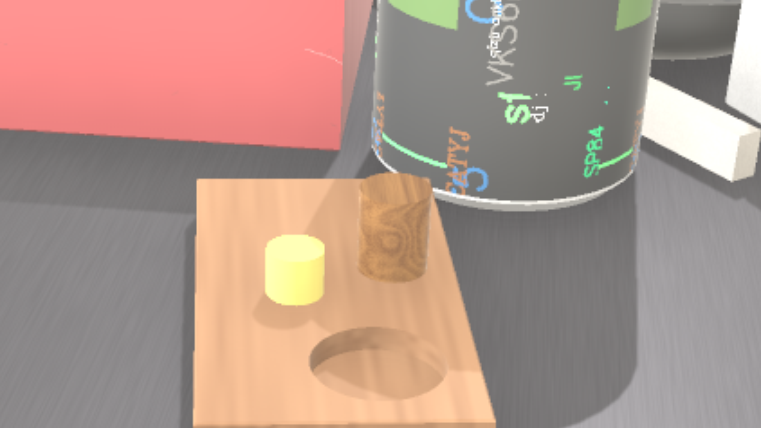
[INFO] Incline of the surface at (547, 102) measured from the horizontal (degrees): 90°
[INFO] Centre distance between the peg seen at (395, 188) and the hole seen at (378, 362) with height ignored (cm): 4.3cm
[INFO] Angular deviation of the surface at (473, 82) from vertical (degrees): 0°
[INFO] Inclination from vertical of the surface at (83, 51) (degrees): 0°
